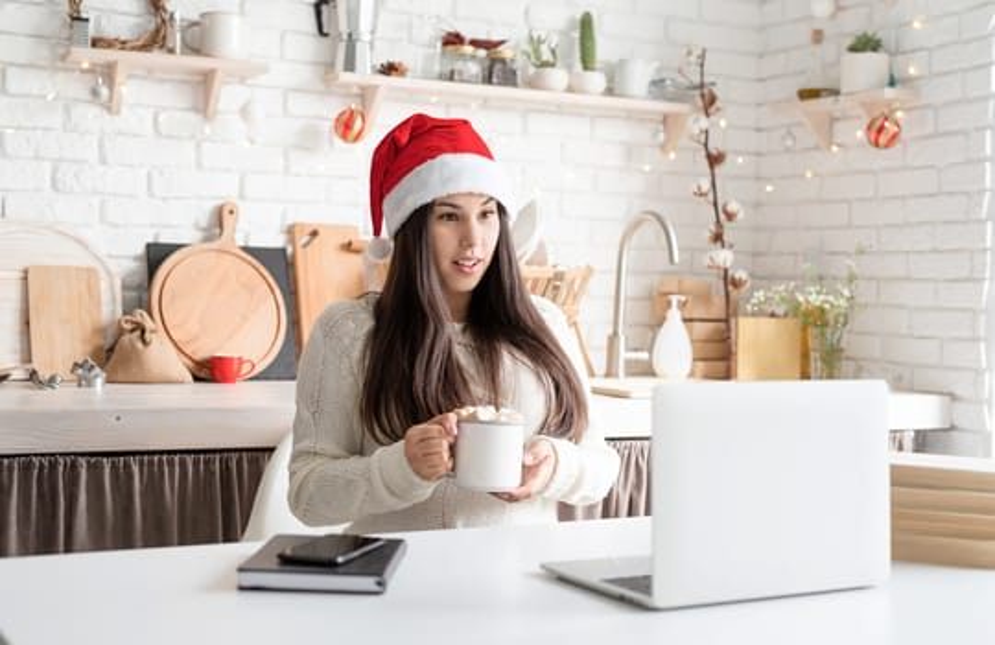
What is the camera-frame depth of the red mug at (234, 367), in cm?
376.0
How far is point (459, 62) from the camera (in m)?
4.133
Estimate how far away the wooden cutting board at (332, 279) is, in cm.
403.9
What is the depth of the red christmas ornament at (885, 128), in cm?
407.0
